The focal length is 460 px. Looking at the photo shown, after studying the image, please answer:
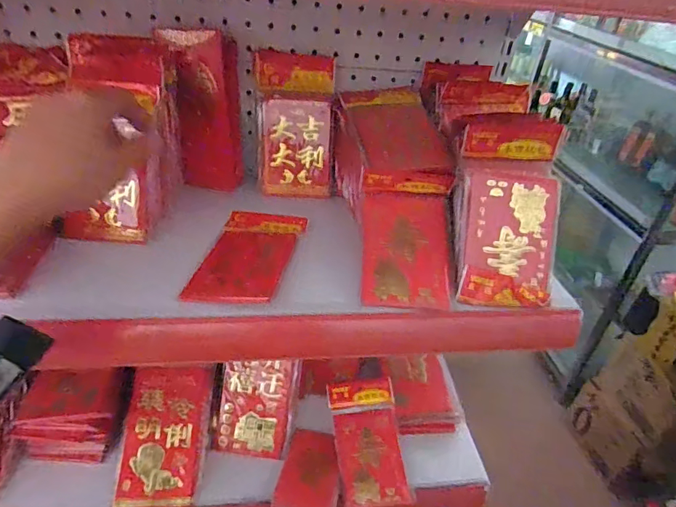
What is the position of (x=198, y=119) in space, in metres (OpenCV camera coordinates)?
(-0.152, -0.146, 0.506)

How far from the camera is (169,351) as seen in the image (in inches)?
15.37

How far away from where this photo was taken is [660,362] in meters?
1.259

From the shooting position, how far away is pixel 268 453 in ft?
1.919

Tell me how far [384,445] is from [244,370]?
20.4cm

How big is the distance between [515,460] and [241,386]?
1.555 m

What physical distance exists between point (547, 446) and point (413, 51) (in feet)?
5.293

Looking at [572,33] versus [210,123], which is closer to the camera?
[210,123]

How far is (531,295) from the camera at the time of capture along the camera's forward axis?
40.9 cm

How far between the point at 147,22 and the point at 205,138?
13.5 centimetres

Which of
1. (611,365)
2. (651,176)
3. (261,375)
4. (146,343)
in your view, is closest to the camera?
(146,343)

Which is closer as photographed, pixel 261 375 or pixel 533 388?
pixel 261 375

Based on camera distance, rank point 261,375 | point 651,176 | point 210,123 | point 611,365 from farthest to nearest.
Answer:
point 651,176
point 611,365
point 261,375
point 210,123

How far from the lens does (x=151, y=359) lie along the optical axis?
38.5 cm

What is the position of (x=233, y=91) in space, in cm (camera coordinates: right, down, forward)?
(-11.6, -18.0, 51.5)

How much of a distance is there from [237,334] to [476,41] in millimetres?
430

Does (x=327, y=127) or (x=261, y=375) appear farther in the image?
(x=261, y=375)

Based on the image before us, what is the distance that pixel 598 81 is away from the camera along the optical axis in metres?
1.865

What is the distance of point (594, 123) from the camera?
1922 millimetres

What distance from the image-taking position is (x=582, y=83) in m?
1.914

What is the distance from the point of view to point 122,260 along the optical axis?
466 millimetres

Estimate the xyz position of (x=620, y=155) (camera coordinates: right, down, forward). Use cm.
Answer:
(109.8, -38.0, 180.0)

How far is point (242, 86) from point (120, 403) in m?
0.419
